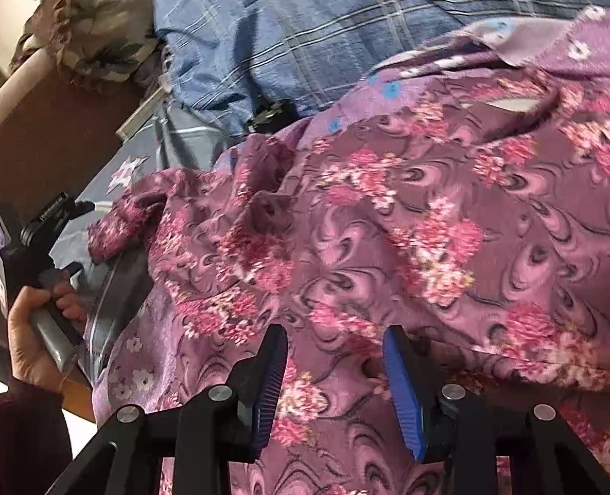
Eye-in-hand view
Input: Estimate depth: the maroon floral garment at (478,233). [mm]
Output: Approximately 140 mm
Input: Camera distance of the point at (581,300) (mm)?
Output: Approximately 87 mm
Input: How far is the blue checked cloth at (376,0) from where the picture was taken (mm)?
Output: Approximately 254 mm
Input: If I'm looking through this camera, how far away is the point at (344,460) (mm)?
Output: Approximately 115 mm
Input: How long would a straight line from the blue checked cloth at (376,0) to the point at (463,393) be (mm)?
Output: Approximately 354 mm
